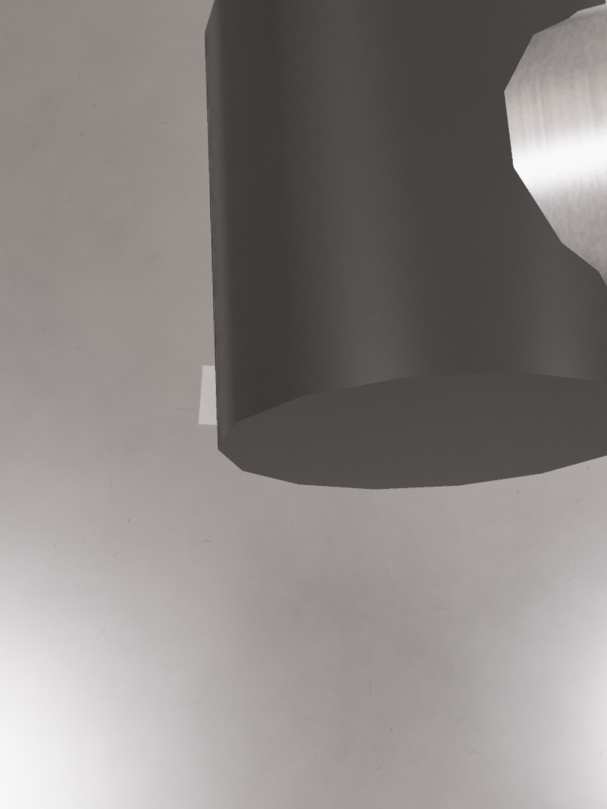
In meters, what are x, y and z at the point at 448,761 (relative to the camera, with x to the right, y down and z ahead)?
(0.088, 0.216, 0.814)

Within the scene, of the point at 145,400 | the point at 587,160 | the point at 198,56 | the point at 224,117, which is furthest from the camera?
the point at 198,56

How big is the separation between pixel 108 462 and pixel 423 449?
550 mm

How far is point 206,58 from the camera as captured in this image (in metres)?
0.36

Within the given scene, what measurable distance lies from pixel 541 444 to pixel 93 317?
593 millimetres

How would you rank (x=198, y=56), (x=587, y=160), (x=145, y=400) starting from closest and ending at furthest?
(x=587, y=160)
(x=145, y=400)
(x=198, y=56)

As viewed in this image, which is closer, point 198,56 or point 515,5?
point 515,5

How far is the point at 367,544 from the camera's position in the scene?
2.792ft

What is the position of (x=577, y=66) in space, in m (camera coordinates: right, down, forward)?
(0.060, -0.074, 0.296)

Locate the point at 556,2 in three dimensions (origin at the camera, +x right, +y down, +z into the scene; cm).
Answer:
(5.9, -9.4, 31.6)

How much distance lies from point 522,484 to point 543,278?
1.916ft

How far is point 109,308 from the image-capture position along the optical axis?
89.6 centimetres

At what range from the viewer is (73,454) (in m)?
0.87

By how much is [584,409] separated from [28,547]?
59.7 centimetres

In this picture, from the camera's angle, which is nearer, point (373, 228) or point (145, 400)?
point (373, 228)

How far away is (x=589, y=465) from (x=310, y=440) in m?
0.57

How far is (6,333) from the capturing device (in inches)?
35.07

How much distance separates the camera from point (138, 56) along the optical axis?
95.0 centimetres

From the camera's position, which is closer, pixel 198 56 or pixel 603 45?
pixel 603 45

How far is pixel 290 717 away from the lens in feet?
2.69

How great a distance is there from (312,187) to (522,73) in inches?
2.12

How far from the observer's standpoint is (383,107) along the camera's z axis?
0.30 m

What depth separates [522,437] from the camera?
33.2 cm
